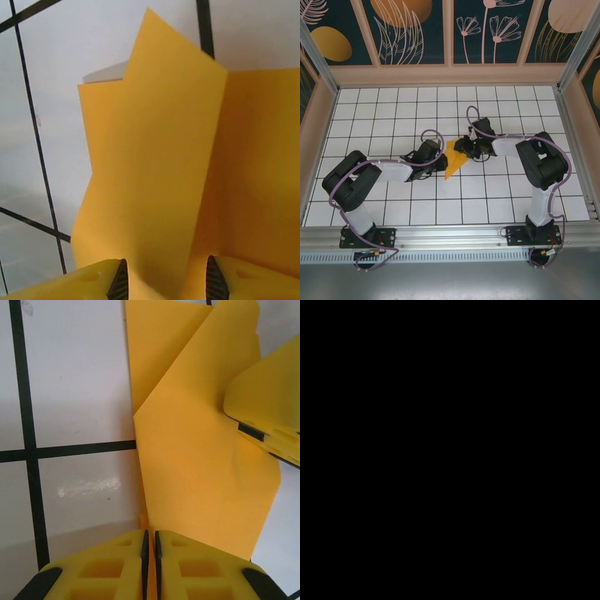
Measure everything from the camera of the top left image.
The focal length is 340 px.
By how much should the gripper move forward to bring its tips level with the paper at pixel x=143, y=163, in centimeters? The along-axis distance from the fingertips to the paper at pixel x=143, y=163 works out to 1.4 cm.
